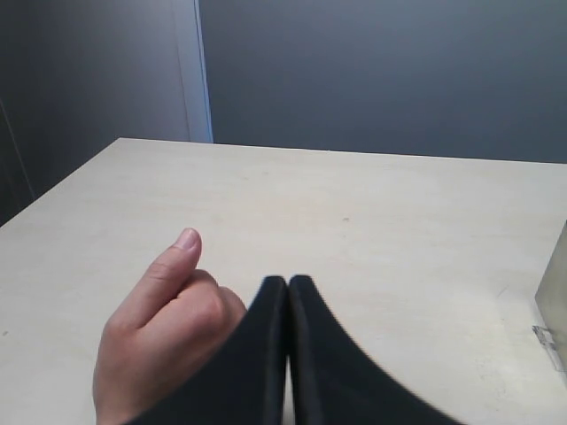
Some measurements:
depth at the spot at (x=353, y=20) - 93.2 cm
front-most of the spot at (x=547, y=301), the spot at (x=340, y=113) - the spot at (x=547, y=301)
distance the spot at (x=353, y=20) to the spot at (x=547, y=301) - 71.5 cm
closer: the spot at (x=39, y=348) or the spot at (x=173, y=347) - the spot at (x=173, y=347)
the spot at (x=246, y=175) camera distance - 66.0 cm
the spot at (x=185, y=140) distance from viewpoint - 117.6 cm
